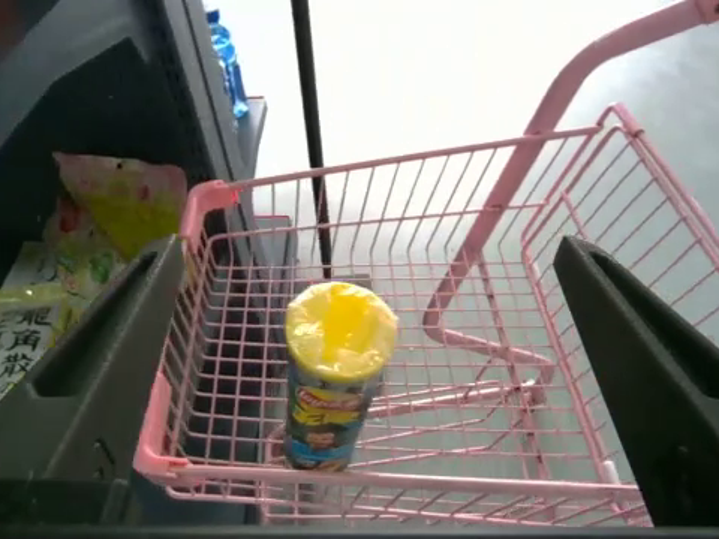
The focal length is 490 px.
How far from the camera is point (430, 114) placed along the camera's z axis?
1.814 metres

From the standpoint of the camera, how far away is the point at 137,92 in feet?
1.583

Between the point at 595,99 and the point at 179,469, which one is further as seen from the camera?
the point at 595,99

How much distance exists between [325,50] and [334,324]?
6.763 ft

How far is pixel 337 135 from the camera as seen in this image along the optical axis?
1754mm

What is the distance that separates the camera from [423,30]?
215.8cm

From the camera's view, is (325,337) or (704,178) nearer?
(325,337)

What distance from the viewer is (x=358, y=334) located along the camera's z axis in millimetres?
278

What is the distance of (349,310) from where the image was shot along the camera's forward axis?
285 mm

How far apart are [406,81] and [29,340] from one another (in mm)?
1699

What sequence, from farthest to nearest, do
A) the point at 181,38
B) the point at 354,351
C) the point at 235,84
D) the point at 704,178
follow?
the point at 704,178
the point at 235,84
the point at 181,38
the point at 354,351

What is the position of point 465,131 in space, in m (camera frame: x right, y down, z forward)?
(0.364, -0.485, 1.747)

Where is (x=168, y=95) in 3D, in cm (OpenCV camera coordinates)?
(-19.6, -17.9, 49.0)

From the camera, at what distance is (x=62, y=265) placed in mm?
501

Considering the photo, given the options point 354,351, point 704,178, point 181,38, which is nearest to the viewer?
point 354,351

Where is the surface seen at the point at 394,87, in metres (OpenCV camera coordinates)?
(0.131, -0.706, 1.918)

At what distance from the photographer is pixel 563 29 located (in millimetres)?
2193

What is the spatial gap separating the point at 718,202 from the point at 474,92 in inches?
34.32

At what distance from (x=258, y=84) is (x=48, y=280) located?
1.339m

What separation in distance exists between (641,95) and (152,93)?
1.910m

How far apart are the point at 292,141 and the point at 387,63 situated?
665 mm

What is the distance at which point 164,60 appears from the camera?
46.5cm

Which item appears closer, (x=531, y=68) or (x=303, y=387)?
(x=303, y=387)
